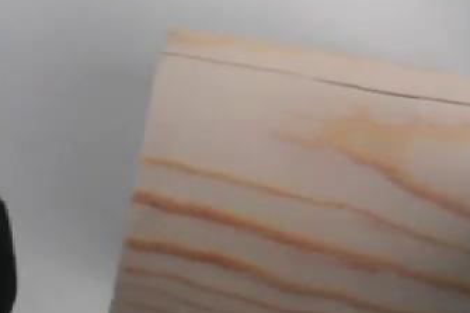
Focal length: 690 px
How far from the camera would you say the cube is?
11.3 centimetres
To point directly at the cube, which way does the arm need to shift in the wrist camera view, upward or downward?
up
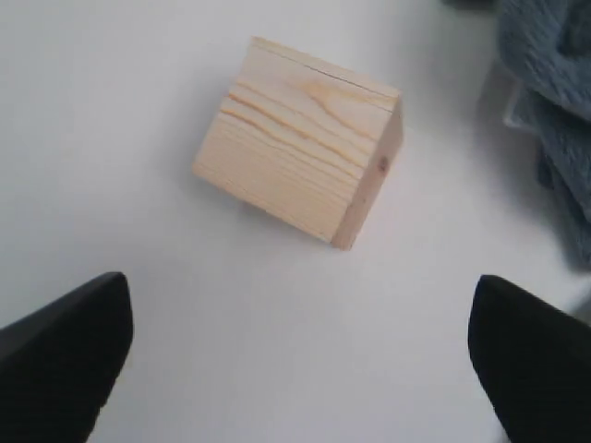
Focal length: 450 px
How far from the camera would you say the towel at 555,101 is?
19.5 centimetres
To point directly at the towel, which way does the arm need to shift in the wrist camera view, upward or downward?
up
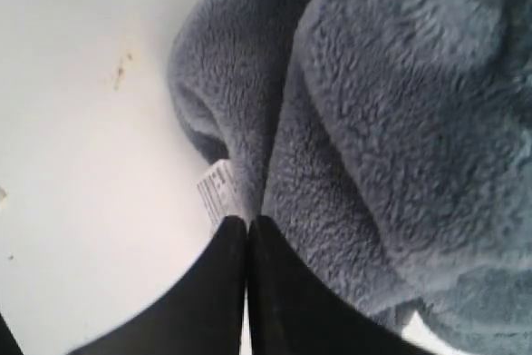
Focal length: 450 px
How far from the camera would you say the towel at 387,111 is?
12.1 centimetres
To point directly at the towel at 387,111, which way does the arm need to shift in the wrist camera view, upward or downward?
up
